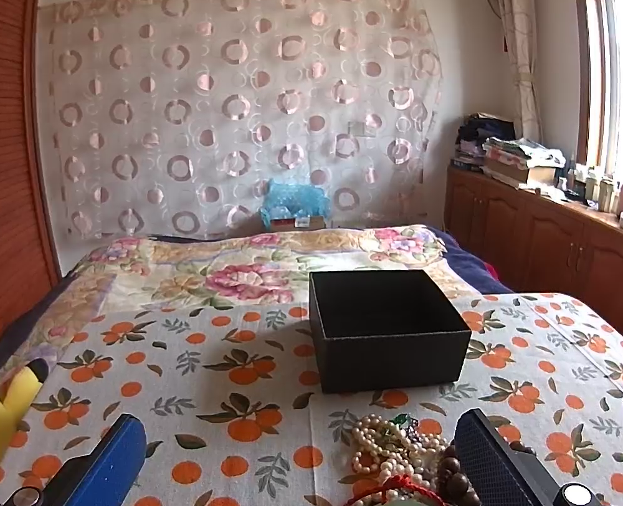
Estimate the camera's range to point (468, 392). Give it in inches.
12.1 inches
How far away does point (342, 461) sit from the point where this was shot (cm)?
24.1 centimetres
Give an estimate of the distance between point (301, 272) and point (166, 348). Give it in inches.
36.2 inches
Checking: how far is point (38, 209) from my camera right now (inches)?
41.8 inches
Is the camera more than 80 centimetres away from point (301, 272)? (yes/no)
yes
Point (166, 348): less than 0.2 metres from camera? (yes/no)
no
